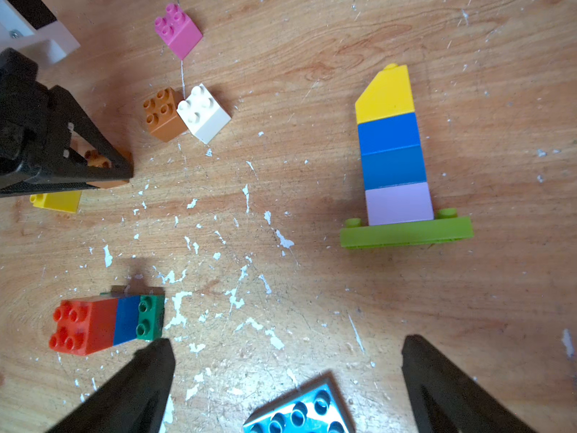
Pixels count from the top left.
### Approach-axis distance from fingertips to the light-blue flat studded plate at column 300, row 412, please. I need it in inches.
Roughly 0.7 inches

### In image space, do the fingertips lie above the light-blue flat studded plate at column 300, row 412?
Yes

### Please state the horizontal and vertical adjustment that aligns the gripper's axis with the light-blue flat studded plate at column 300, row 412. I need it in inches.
Right 0.3 inches, down 3.0 inches

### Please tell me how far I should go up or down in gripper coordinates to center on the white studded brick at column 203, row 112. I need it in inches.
Up 2.6 inches

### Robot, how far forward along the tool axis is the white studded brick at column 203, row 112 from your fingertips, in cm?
Roughly 15.0 centimeters

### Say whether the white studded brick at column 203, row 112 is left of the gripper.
Yes

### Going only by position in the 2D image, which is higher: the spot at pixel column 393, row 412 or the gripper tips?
The gripper tips

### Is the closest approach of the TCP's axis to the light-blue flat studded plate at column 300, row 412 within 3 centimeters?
No

